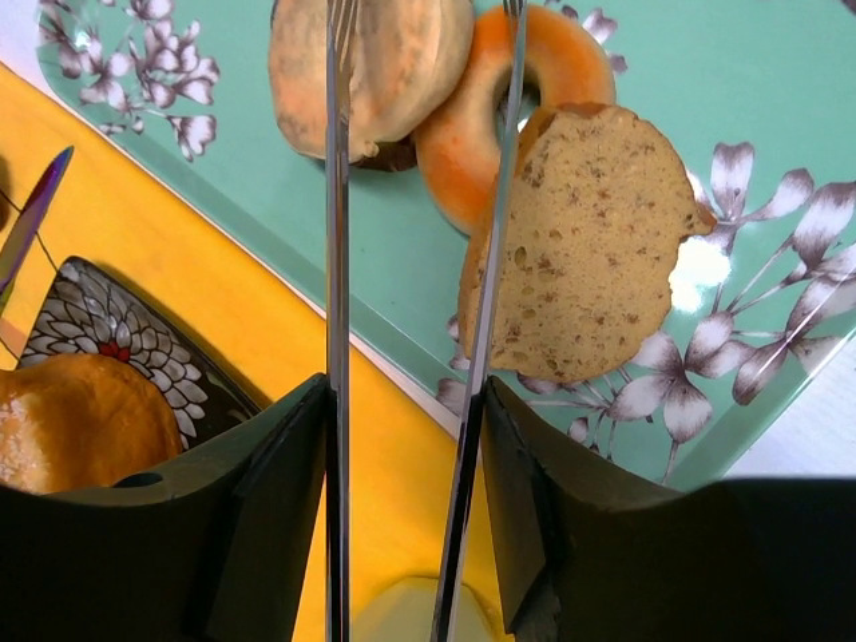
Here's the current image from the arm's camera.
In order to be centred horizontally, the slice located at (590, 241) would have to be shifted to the left.
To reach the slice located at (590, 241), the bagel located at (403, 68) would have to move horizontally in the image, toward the right.
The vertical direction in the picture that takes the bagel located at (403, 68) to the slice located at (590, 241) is down.
